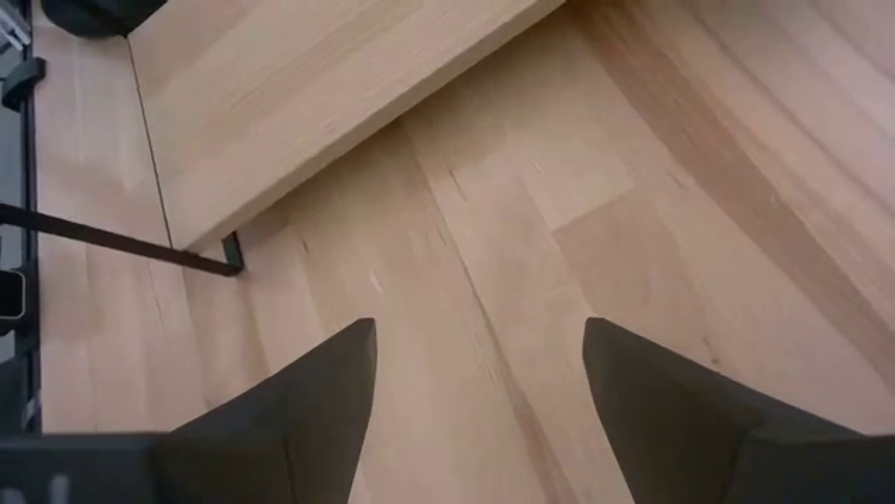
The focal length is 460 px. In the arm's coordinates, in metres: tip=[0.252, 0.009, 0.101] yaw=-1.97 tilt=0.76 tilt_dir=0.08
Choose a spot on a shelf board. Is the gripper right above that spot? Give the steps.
Shelf board: pixel (280, 97)
Where the gripper would land: (568, 364)
Offset right in the image ~ -0.138 m
Offset up in the image ~ 0.146 m
Image right, in the arm's axes = (cos(yaw), sin(yaw)) = (cos(-1.97), sin(-1.97)) = (-0.389, -0.921)
Image up, in the arm's axes = (-sin(yaw), cos(yaw)) = (0.921, -0.389)
Move = offset right * image right + offset up * image up = -0.138 * (-0.389, -0.921) + 0.146 * (0.921, -0.389) = (0.188, 0.070) m
Target = tip + move = (0.252, 0.009) + (0.188, 0.070) = (0.440, 0.079) m
Distance to move = sqrt(0.188**2 + 0.070**2) = 0.201 m
Lined up (within 0.02 m)? 0.201 >= 0.02, so no
